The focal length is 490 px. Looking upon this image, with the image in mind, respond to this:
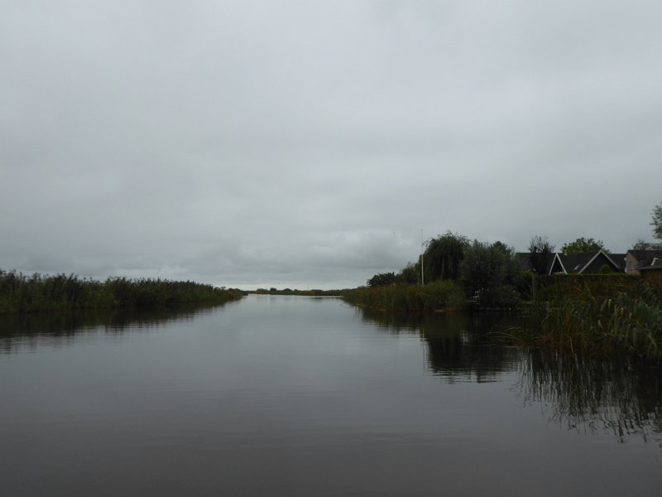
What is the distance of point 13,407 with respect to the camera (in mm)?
7133

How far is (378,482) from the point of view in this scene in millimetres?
4520

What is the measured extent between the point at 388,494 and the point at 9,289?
1094 inches

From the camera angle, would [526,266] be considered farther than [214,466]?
Yes

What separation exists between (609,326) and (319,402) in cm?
675

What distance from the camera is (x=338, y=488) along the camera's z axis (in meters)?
4.40

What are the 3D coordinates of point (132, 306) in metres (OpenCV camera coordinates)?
(-14.93, 4.40, 37.19)

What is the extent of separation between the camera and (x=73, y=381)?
888cm

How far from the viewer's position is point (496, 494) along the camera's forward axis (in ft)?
14.1

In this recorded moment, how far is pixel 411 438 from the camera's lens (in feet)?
19.1

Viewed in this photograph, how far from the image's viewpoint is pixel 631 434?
594 cm

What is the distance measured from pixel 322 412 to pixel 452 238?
1334 inches

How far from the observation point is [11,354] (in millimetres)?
11836

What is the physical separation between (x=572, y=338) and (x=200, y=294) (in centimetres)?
4669

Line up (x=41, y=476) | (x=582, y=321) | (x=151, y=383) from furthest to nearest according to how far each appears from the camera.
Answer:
(x=582, y=321) → (x=151, y=383) → (x=41, y=476)

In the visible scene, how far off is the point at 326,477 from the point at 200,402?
3.50m

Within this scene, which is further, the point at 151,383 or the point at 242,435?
the point at 151,383

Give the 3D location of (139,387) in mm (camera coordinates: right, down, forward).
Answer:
(-3299, 2387, 8500)

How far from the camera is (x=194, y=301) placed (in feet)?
172

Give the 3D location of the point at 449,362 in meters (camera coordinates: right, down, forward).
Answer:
(2.72, 2.60, 11.30)

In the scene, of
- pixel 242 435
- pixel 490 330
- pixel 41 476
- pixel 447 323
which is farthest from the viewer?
pixel 447 323

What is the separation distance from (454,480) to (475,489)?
0.25 m

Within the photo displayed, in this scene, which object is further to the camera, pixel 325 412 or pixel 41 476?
pixel 325 412
